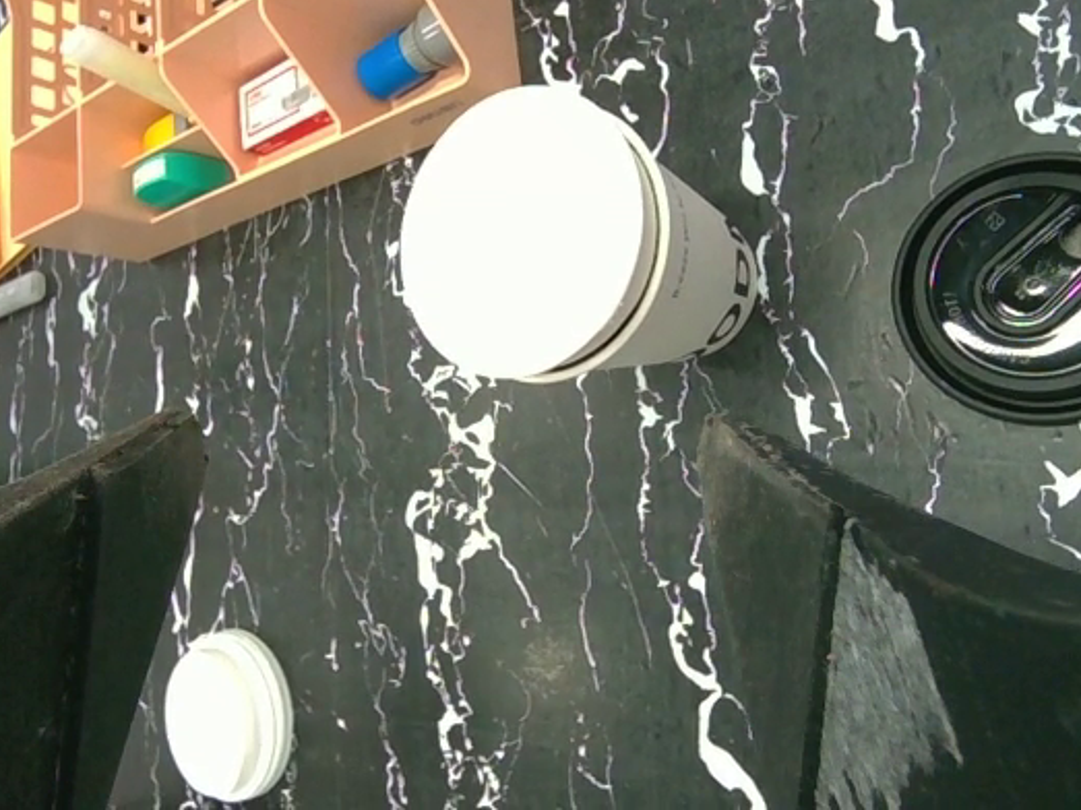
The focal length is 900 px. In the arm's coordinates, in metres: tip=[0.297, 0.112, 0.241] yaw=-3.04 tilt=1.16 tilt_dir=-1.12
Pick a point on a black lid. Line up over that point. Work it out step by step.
Black lid: pixel (1053, 263)
Where the gripper would land: (851, 445)
Error right in the image ~ 0.071 m
Error up in the image ~ 0.055 m
Image right, in the arm's axes = (cos(yaw), sin(yaw)) = (cos(-3.04), sin(-3.04)) = (-0.995, -0.101)
Image up, in the arm's axes = (-sin(yaw), cos(yaw)) = (0.101, -0.995)
Move = error right * image right + error up * image up = 0.071 * (-0.995, -0.101) + 0.055 * (0.101, -0.995) = (-0.065, -0.062) m
Target = tip + move = (0.297, 0.112) + (-0.065, -0.062) = (0.232, 0.050) m
Length of the move = sqrt((-0.065)**2 + (-0.062)**2) = 0.090 m
Lined up before moving (within 0.02 m)? 0.090 >= 0.02, so no
